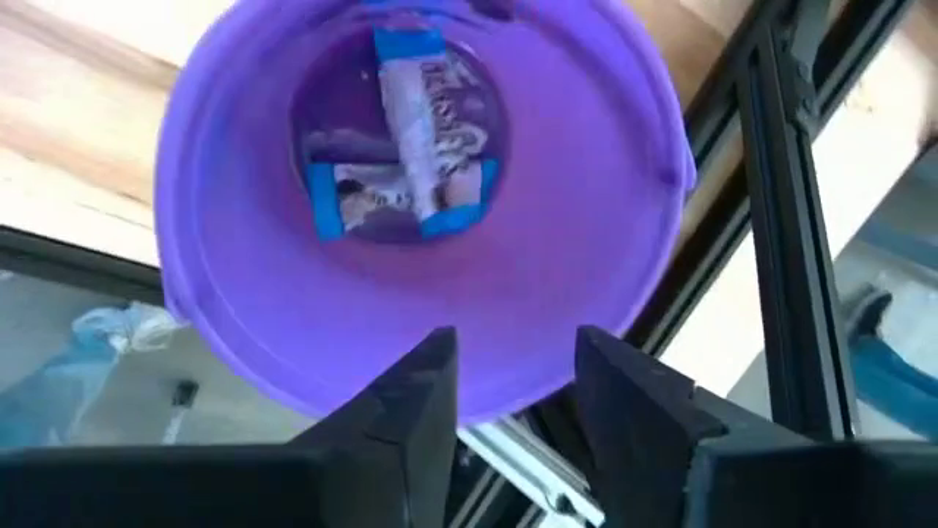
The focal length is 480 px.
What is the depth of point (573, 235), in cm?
19.1
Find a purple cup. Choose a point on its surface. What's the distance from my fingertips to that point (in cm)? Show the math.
Where the fingertips would meet: at (524, 345), depth ≈ 10.9 cm
Purple cup: at (586, 279), depth ≈ 18.1 cm
Ahead = object depth - fingertip depth = 18.1 - 10.9 = 7.2 cm
Right of the fingertips ≈ 3.1 cm
Down from the fingertips ≈ -1.3 cm
Straight-line distance = √(ahead² + right² + down²) = √(7.2² + 3.1² + (-1.3)²) = 7.9 cm
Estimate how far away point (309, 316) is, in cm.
17.3
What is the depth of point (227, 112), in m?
0.129
